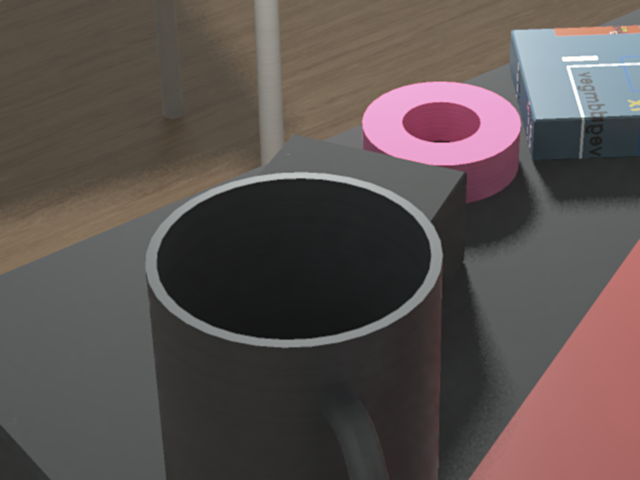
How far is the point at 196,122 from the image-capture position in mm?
2451

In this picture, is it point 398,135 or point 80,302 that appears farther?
point 398,135

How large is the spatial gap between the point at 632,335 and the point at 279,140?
144.5 cm

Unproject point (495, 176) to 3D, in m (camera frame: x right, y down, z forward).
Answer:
(0.070, -0.025, 0.715)

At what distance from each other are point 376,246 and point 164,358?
7.7 cm

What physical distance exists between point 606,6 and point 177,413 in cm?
228.1

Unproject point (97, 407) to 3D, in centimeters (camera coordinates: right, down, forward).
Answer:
(-7.7, 5.8, 61.9)

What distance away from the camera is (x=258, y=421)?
0.479m

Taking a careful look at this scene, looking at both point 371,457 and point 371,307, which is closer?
point 371,457

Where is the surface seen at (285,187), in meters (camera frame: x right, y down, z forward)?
(-0.010, -0.015, 0.529)

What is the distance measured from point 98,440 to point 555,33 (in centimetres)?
29.8

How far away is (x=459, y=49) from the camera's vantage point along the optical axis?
8.525ft

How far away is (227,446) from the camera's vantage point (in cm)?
48.9

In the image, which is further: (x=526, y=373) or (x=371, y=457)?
(x=526, y=373)

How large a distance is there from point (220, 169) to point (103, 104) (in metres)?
0.241

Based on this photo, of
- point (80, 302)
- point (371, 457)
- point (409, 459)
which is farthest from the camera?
point (80, 302)

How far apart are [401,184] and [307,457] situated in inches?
7.43

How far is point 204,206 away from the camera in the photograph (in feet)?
1.706

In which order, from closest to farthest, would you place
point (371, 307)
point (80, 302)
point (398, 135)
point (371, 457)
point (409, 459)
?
point (371, 457) < point (409, 459) < point (371, 307) < point (80, 302) < point (398, 135)

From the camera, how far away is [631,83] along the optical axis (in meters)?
0.749

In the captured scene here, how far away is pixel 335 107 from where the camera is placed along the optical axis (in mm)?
2475

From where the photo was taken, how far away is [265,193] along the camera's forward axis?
52.9 cm

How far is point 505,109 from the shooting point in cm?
73.6
